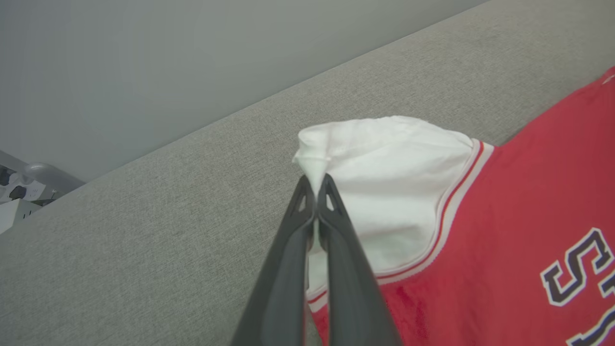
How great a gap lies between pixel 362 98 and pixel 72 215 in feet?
1.019

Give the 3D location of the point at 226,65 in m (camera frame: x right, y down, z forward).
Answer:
(-0.145, -0.177, 0.415)

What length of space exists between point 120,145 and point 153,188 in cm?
32.1

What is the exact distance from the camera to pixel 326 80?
285 mm

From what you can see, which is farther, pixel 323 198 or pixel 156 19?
pixel 156 19

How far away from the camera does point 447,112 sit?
0.228 metres

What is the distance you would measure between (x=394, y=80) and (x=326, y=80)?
79 mm

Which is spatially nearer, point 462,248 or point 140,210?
point 462,248

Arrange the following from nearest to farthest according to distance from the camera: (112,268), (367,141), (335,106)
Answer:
(367,141) < (112,268) < (335,106)

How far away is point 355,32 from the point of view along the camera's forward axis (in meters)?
0.475

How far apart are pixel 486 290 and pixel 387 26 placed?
0.522 meters

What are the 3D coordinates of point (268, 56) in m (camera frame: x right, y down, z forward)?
(-0.074, -0.201, 0.437)

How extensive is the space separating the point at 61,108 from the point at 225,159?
34.1 centimetres

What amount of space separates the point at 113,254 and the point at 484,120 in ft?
1.138

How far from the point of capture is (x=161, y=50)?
0.351 meters

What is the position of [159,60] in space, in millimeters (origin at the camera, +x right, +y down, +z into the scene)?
(-233, -163, 361)

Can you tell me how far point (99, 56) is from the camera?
32.0cm

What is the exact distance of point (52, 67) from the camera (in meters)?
0.302

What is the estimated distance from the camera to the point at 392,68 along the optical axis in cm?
27.9

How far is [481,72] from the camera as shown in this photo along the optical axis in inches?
10.13

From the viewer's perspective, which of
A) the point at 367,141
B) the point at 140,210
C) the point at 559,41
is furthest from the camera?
the point at 559,41

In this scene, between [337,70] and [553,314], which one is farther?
[337,70]

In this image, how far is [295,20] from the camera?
1.339 feet
